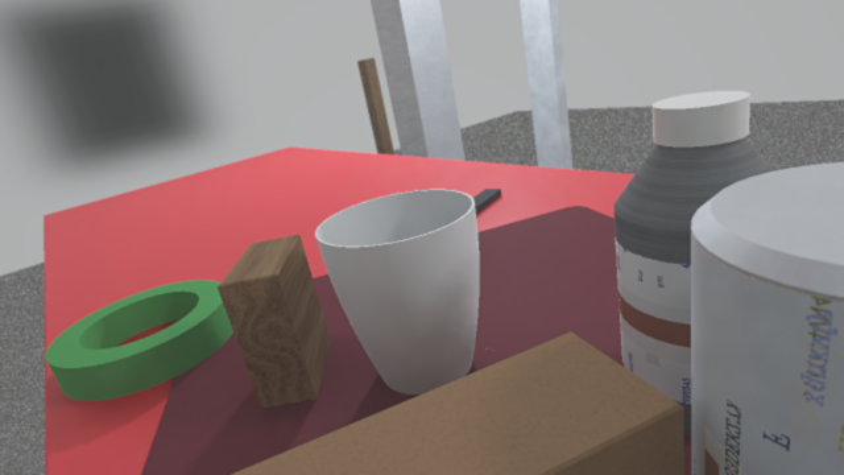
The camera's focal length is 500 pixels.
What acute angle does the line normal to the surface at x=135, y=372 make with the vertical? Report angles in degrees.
90 degrees

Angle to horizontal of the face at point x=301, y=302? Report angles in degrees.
90 degrees

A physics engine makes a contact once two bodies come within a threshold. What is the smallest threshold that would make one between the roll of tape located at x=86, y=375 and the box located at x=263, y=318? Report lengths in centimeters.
5.2 centimeters

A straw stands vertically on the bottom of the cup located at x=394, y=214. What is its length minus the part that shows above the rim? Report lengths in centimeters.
8.2 centimeters

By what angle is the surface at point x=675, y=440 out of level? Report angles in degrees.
90 degrees

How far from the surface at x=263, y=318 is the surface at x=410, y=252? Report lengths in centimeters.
8.7 centimeters

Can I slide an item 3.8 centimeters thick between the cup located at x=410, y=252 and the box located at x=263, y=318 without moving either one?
no

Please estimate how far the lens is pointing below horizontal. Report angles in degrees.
20 degrees

